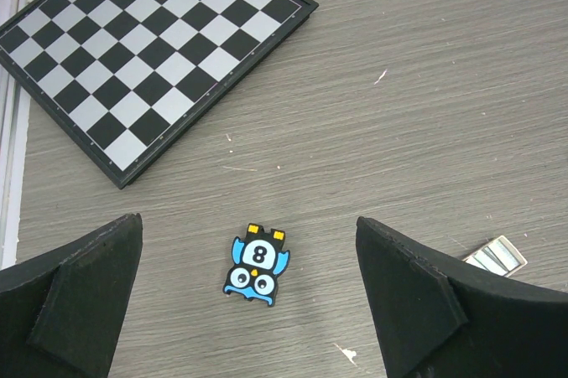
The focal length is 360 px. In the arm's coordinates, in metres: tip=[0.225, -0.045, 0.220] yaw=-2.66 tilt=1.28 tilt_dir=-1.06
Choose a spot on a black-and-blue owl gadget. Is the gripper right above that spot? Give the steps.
Black-and-blue owl gadget: pixel (260, 260)
Spot straight below the gripper: (273, 282)
Gap right in the picture ≈ -0.012 m
Gap up in the picture ≈ 0.019 m
Picture right, in the arm's axes = (cos(yaw), sin(yaw)) = (cos(-2.66), sin(-2.66)) = (-0.886, -0.463)
Picture up, in the arm's axes = (-sin(yaw), cos(yaw)) = (0.463, -0.886)
Move = gap right × picture right + gap up × picture up = -0.012 × (-0.886, -0.463) + 0.019 × (0.463, -0.886) = (0.019, -0.011) m
Goal = tip + move = (0.225, -0.045) + (0.019, -0.011) = (0.244, -0.056) m
Length of the move = √(0.019² + (-0.011)²) = 0.022 m
Lined up (within 0.02 m)? 0.022 ≥ 0.02, so no
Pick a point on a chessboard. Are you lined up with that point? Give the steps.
Chessboard: pixel (127, 49)
Spot straight below the gripper: (273, 282)
Gap right in the picture ≈ -0.170 m
Gap up in the picture ≈ 0.274 m
Picture right, in the arm's axes = (cos(yaw), sin(yaw)) = (cos(-2.66), sin(-2.66)) = (-0.886, -0.463)
Picture up, in the arm's axes = (-sin(yaw), cos(yaw)) = (0.463, -0.886)
Move = gap right × picture right + gap up × picture up = -0.170 × (-0.886, -0.463) + 0.274 × (0.463, -0.886) = (0.277, -0.164) m
Goal = tip + move = (0.225, -0.045) + (0.277, -0.164) = (0.502, -0.209) m
Length of the move = √(0.277² + (-0.164)²) = 0.322 m
Lined up (within 0.02 m)? 0.322 ≥ 0.02, so no
